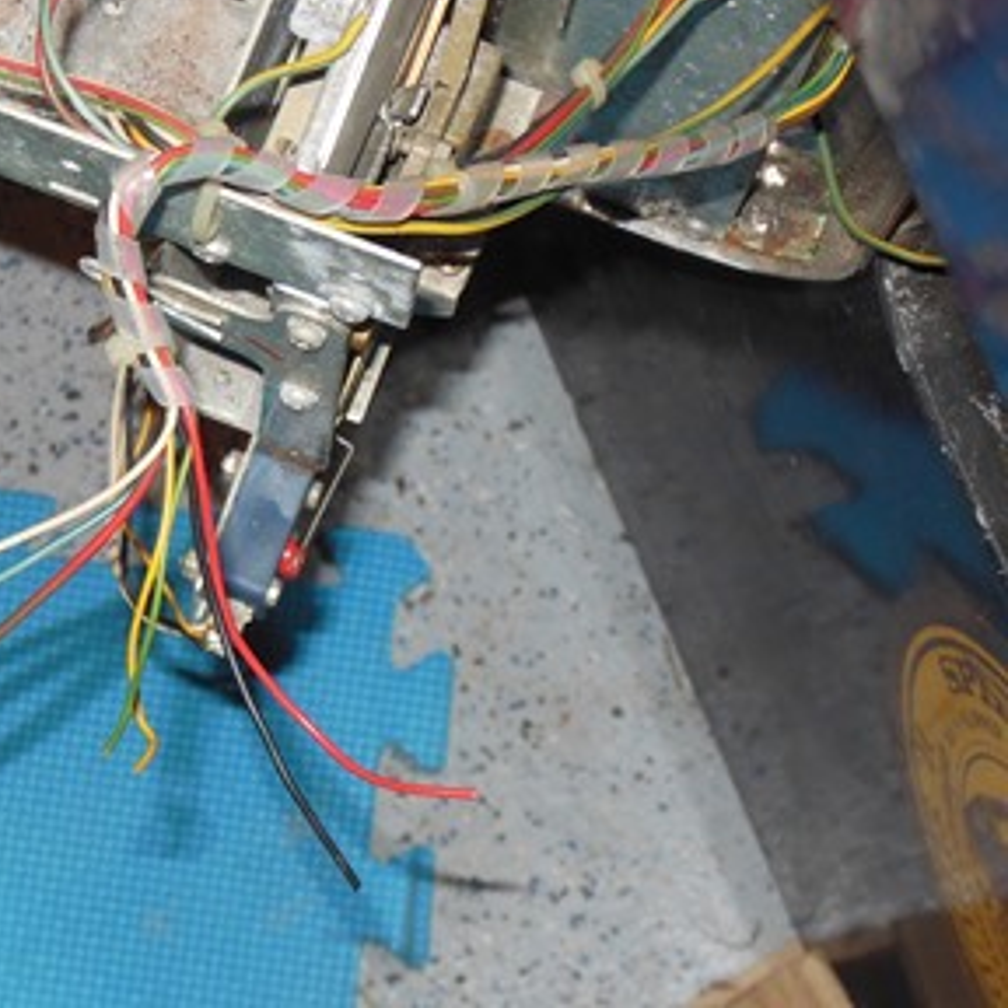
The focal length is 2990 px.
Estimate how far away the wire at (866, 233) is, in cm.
63.5
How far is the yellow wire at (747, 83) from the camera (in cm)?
61.5
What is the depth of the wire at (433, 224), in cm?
60.7
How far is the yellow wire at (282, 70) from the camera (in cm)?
60.3
